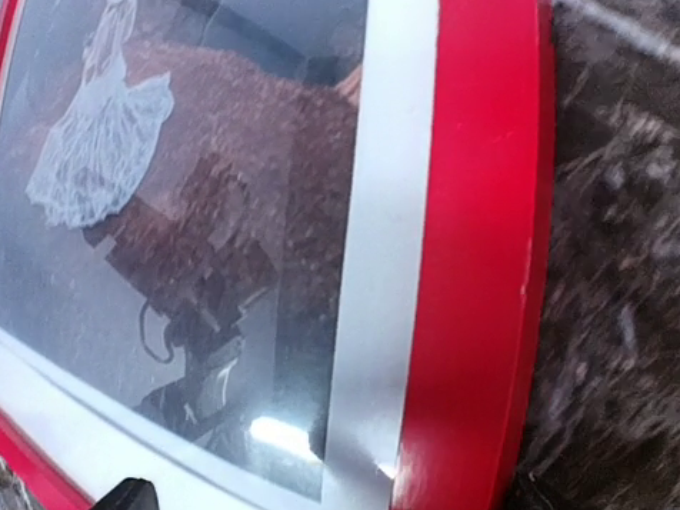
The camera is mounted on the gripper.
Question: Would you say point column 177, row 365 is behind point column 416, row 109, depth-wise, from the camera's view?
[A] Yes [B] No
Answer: A

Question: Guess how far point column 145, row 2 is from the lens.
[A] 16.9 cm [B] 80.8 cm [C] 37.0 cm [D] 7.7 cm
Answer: A

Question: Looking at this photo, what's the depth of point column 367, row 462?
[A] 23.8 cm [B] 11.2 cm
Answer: B

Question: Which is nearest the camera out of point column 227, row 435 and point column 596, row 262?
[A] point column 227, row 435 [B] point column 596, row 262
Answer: B

